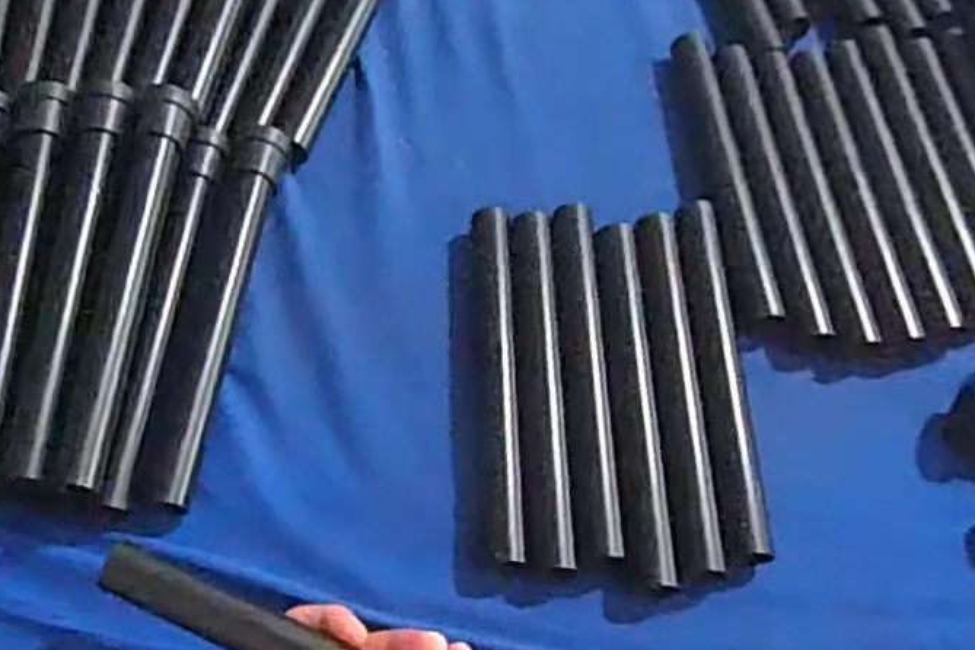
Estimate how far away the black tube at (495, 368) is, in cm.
54.5
